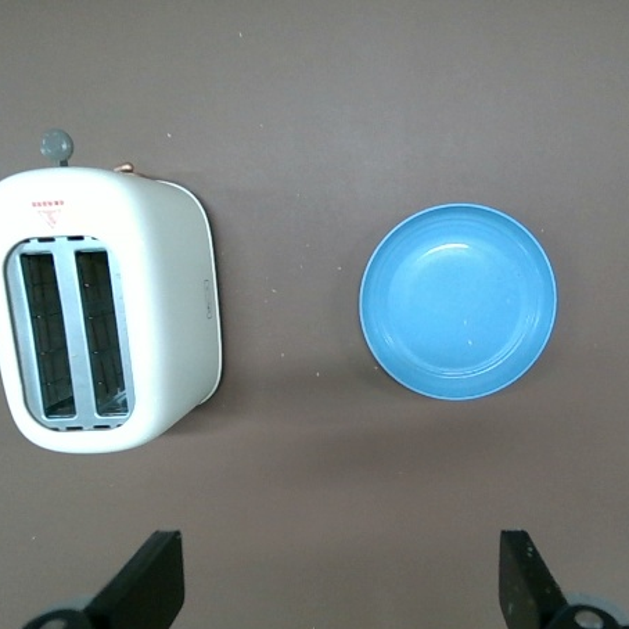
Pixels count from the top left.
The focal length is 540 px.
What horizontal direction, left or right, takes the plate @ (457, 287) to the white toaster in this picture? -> left
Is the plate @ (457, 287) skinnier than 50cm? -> Yes
